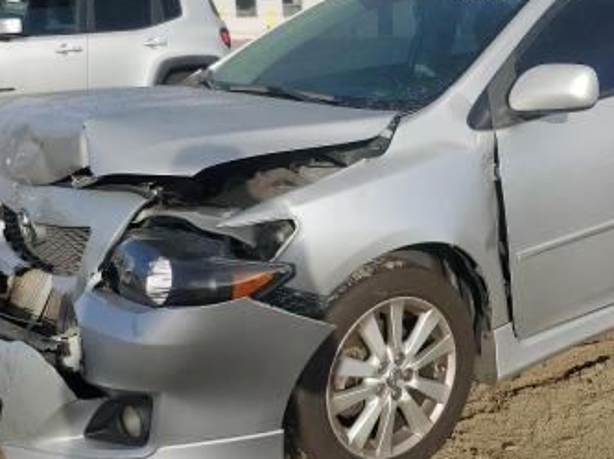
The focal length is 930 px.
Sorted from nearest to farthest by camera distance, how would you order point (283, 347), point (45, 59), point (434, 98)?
point (283, 347), point (434, 98), point (45, 59)

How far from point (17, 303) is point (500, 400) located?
1.88 meters

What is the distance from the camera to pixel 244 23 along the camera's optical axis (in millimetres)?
36510

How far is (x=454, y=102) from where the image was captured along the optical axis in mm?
3220

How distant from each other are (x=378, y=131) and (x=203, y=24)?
789 cm

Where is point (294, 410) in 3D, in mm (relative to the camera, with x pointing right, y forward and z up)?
(-37, 2892, -556)

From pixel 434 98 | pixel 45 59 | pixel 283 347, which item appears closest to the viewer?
pixel 283 347

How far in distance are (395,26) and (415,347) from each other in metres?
1.56

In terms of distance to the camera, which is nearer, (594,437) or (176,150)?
(176,150)

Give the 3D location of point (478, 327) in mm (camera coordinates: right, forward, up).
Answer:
(617, 3311, -352)

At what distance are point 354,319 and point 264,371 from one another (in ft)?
1.11

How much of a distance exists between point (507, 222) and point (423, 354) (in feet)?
1.82

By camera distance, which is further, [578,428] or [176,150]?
[578,428]

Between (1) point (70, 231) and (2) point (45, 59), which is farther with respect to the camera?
(2) point (45, 59)

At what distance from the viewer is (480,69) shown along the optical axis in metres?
3.33

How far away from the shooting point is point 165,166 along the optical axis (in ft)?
9.01

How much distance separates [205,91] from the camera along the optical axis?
12.9 feet

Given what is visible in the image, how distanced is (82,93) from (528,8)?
179 centimetres

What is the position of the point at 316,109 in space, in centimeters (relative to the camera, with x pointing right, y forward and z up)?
(4, 331, 42)

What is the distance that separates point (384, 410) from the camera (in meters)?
3.07

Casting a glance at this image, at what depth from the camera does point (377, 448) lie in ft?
10.1

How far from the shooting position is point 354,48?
400 cm

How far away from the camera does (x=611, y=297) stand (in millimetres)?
3631
